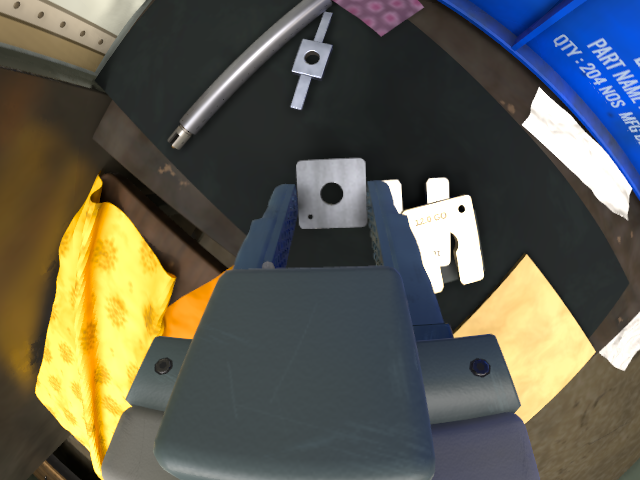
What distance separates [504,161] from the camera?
19.2 centimetres

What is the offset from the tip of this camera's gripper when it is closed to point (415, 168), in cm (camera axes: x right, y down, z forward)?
(5.7, -2.4, 3.2)

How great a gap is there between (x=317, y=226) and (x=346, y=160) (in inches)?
1.53

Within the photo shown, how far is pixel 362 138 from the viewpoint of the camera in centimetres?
19.8

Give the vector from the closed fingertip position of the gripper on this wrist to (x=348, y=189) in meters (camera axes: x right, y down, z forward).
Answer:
(0.009, -0.003, -0.001)

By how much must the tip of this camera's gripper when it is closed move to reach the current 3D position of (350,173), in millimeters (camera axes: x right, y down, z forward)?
(10, -12, -3)

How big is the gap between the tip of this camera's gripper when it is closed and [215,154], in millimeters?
97

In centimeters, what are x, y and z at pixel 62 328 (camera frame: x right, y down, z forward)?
(-32.9, 11.3, 29.6)

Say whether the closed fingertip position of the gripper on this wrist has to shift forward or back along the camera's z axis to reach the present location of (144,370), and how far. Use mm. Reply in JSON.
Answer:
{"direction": "back", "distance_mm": 108}

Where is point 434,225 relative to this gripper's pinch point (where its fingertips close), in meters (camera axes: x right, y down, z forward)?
(0.065, 0.014, 0.020)

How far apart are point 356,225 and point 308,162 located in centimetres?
4.3

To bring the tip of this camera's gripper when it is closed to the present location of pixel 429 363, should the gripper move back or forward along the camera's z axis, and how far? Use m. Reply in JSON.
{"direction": "back", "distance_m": 0.110}

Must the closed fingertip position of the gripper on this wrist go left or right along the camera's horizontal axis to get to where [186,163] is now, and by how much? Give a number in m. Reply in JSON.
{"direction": "left", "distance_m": 0.104}

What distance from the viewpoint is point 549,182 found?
19.0cm

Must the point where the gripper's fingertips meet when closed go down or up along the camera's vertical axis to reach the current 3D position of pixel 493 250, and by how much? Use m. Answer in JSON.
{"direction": "down", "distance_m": 0.031}

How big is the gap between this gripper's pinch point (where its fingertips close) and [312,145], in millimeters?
54

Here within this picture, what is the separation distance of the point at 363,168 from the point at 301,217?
0.043 meters

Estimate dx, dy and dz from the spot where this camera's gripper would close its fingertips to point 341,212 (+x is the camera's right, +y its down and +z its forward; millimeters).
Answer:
(5, 9, 1)

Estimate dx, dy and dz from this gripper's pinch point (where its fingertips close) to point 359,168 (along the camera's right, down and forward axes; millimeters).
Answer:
(15, -15, -4)

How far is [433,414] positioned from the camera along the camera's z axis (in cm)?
4.8
